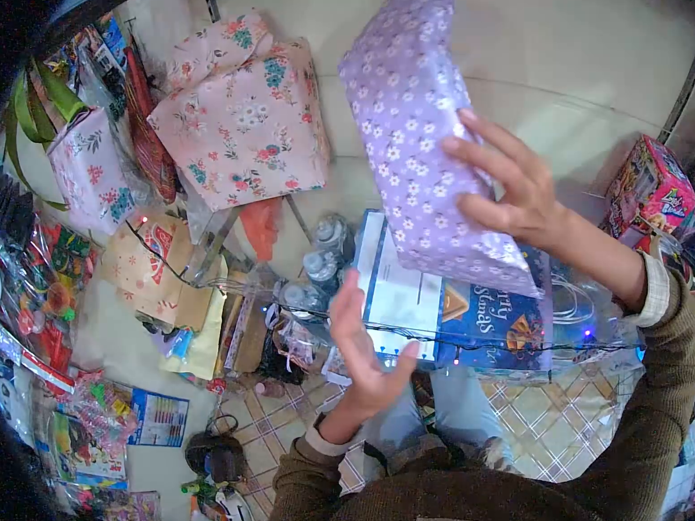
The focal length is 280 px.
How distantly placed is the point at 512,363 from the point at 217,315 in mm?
794

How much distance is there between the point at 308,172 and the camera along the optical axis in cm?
37.1

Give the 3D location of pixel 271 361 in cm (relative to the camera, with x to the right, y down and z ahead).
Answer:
(-30.0, 38.0, 98.1)

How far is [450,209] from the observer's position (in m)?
0.183

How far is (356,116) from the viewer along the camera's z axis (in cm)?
19.9

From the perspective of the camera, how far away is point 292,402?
1108 mm

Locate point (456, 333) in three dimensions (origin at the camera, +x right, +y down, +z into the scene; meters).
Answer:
(0.168, 0.117, 0.400)

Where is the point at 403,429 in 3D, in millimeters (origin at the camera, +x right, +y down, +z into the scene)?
(107, 375, 519)

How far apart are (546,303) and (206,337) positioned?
35.08 inches

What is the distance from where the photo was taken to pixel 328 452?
0.310 meters

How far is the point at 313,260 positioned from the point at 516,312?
14.91 inches

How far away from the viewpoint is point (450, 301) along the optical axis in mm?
428

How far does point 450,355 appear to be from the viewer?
39.1cm

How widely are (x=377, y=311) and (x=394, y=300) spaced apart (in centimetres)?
3.3

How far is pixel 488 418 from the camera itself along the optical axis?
49.6cm

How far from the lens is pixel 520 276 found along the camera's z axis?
19.3cm
